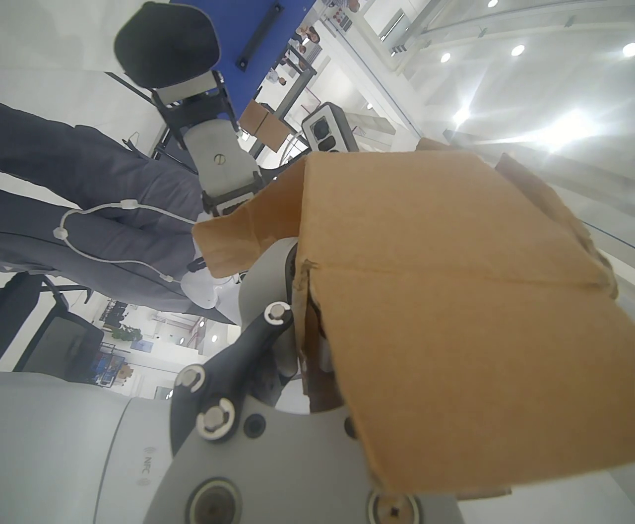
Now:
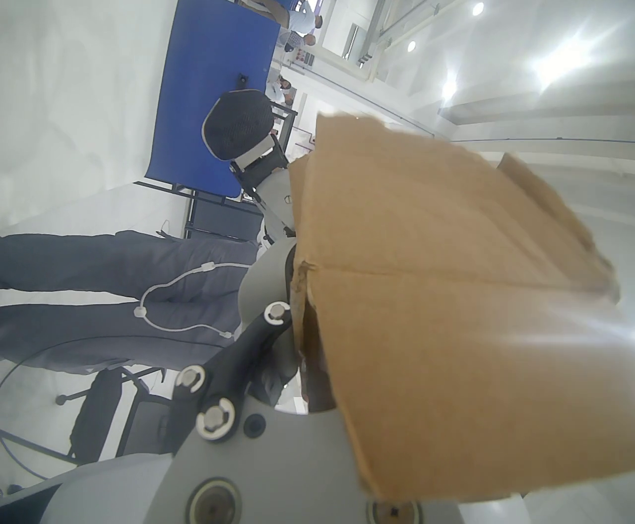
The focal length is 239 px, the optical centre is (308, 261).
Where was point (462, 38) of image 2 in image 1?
[492, 71]
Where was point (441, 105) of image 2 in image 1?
[449, 126]
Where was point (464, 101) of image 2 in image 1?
[470, 132]
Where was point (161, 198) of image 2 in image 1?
[137, 106]
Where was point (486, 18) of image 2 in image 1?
[521, 62]
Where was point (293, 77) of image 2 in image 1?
[324, 34]
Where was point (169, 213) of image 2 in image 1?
[142, 125]
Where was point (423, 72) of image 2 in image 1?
[446, 88]
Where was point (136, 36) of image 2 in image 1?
out of view
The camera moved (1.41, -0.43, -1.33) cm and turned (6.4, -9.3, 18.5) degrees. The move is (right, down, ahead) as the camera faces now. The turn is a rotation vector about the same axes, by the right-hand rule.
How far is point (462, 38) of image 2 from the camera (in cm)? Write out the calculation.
Same point in image 1: (492, 71)
Lens distortion: too large to triangulate
Depth: about 367.5 cm
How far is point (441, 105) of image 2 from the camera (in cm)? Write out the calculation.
Same point in image 1: (449, 126)
Lens distortion: too large to triangulate
Depth: about 442.9 cm
